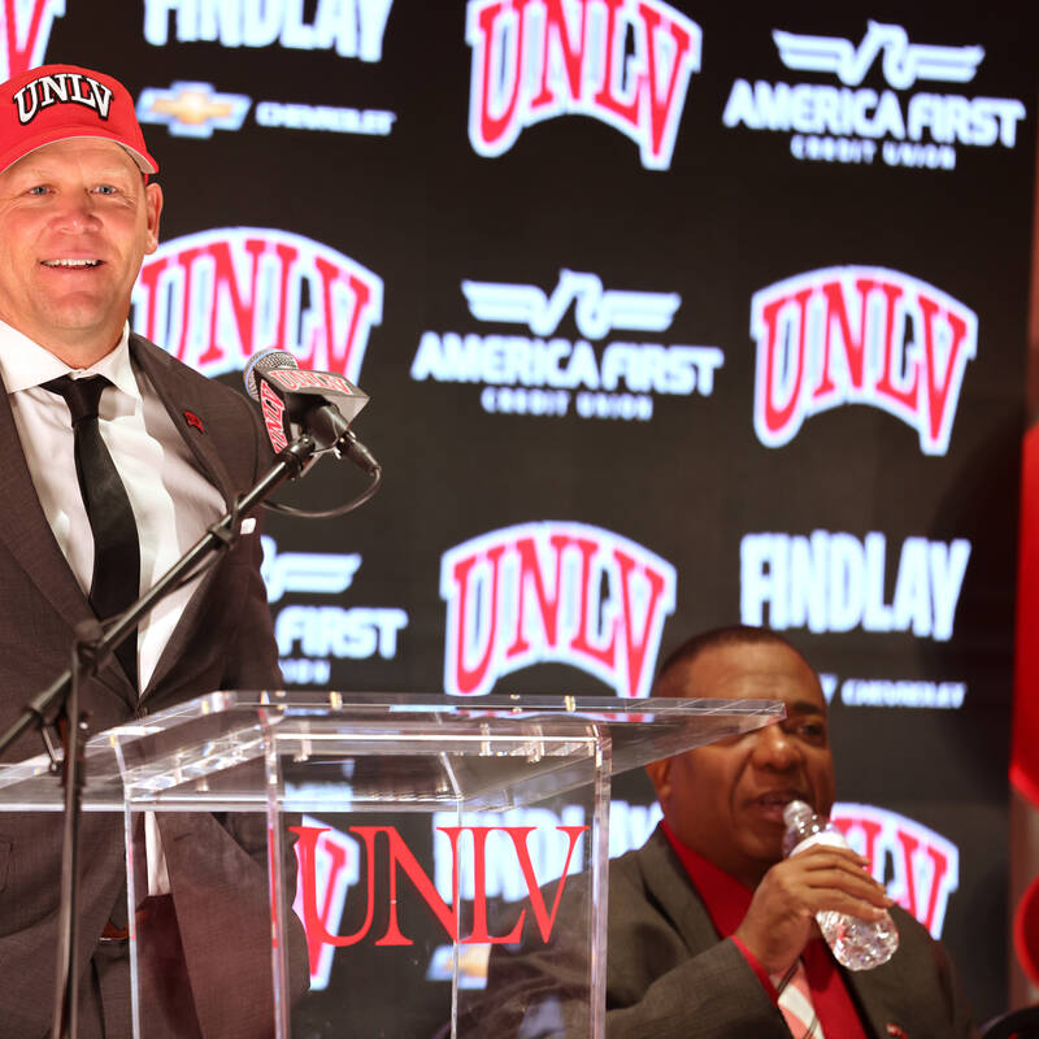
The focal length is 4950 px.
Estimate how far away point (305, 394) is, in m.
3.968
